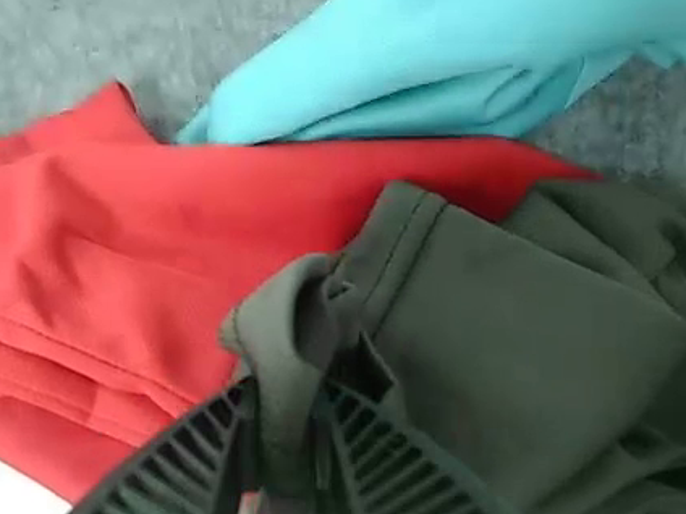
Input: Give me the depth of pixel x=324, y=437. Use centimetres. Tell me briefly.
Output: Roughly 11.9 cm.
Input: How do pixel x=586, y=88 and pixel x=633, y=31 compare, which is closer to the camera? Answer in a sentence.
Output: Pixel x=633, y=31 is nearer.
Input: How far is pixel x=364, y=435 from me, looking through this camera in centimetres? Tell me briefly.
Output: 11.2 cm, roughly.
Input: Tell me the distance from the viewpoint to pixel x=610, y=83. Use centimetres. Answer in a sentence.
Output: I'd say 26.3 cm.
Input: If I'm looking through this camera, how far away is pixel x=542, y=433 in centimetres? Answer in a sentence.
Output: I'd estimate 17.4 cm.
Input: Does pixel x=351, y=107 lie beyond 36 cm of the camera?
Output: No
